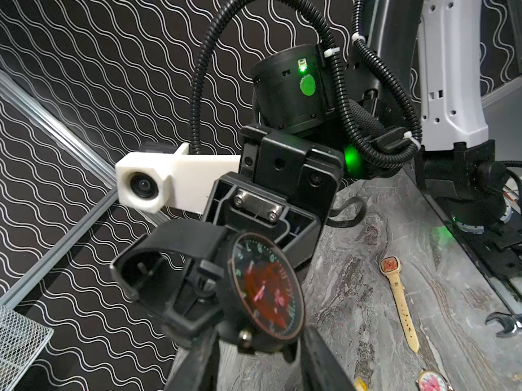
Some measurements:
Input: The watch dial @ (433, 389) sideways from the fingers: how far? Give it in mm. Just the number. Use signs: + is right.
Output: 203
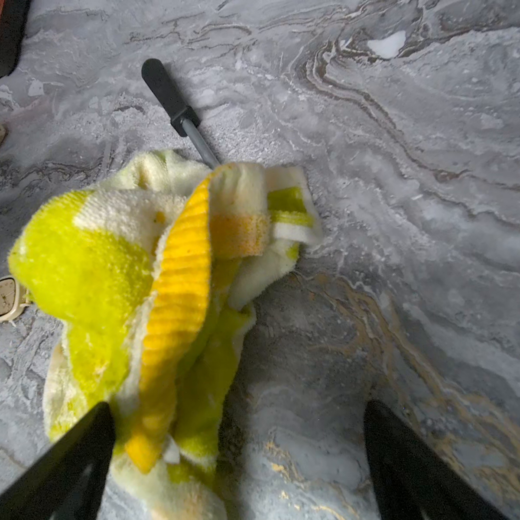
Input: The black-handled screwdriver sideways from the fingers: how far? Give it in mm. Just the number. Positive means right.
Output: -43
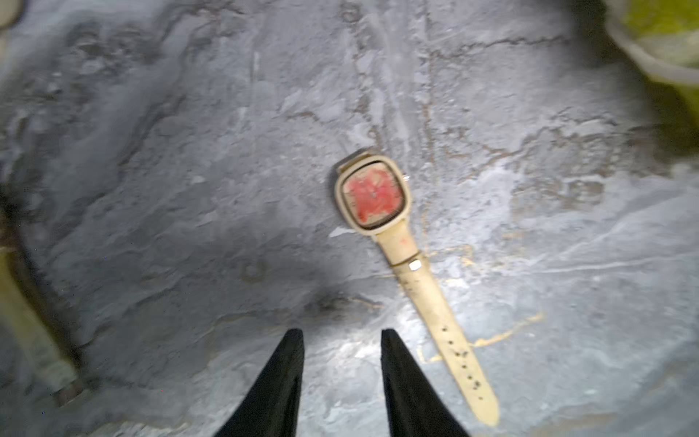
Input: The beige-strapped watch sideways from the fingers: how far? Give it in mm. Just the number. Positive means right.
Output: 14
